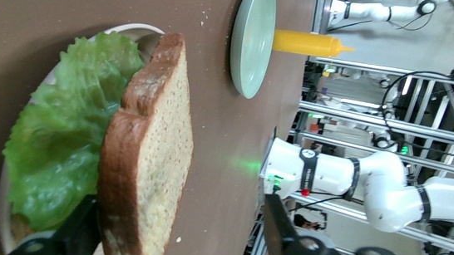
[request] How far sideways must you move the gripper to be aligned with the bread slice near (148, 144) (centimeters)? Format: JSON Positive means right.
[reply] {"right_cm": -1.4}
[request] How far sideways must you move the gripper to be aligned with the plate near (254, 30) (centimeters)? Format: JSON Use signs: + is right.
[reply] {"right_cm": 9.7}
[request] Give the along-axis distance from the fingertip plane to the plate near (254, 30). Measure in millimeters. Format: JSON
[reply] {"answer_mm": 412}
